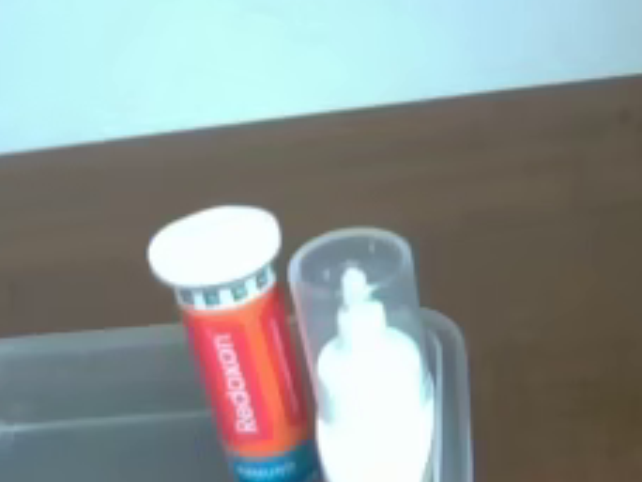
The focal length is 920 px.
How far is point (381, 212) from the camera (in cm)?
51.4
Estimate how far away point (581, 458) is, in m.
0.354
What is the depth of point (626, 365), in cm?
39.0
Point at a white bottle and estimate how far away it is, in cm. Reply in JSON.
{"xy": [373, 381], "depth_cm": 22.4}
